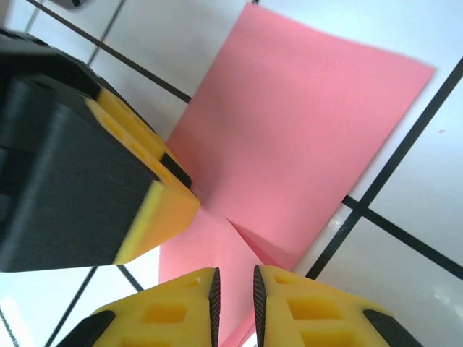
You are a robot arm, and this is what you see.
required lateral move for the paper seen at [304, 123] ... Right
the paper above/below tool axis (wrist cam) ... Up: 0.04m
forward gripper travel left to the paper ... 0.06m
